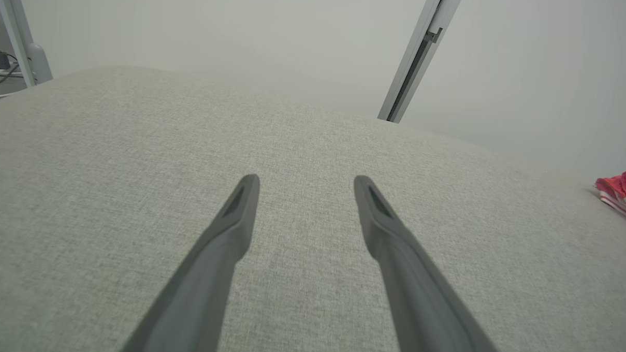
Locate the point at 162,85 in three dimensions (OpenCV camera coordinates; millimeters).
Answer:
(-218, -132, 357)

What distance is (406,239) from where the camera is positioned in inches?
2.89

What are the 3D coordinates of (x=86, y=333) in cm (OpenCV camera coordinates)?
(-11.4, 8.0, 12.4)

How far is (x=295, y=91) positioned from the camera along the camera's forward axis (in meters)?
0.692

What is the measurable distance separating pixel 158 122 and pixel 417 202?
285 mm

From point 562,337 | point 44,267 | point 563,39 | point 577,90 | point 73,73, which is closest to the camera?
point 44,267

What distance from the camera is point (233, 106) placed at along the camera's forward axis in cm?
33.8

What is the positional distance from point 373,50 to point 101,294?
26.35 inches

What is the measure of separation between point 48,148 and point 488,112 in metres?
0.898

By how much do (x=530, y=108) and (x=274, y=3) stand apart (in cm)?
75.1

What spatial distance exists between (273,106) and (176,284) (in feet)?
1.082

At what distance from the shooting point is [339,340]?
14.8cm

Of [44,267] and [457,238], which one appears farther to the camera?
[457,238]

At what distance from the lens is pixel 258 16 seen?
582 mm

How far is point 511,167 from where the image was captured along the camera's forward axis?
37.6 centimetres

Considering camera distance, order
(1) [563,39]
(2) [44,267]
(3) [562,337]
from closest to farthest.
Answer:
(2) [44,267] < (3) [562,337] < (1) [563,39]

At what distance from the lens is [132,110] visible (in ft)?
0.921

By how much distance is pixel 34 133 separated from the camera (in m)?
0.223

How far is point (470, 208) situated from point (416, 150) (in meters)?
0.109

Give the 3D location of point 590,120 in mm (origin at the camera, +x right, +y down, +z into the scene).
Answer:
(814, -162, 686)

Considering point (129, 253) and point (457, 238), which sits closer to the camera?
point (129, 253)

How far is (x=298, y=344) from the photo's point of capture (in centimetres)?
14.2

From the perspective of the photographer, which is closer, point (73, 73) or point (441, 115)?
point (73, 73)
